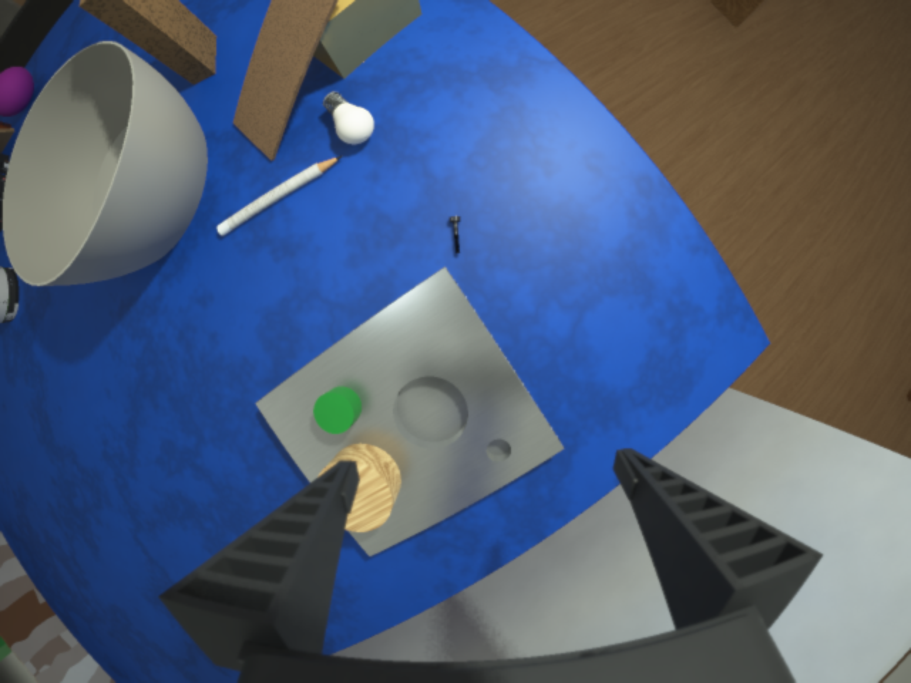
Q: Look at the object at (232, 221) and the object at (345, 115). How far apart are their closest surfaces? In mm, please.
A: 9
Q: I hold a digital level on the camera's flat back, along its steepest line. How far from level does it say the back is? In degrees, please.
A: 6
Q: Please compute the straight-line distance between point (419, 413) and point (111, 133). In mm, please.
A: 364
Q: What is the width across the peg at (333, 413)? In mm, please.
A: 25
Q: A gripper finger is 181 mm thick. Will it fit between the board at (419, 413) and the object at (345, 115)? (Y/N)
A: N
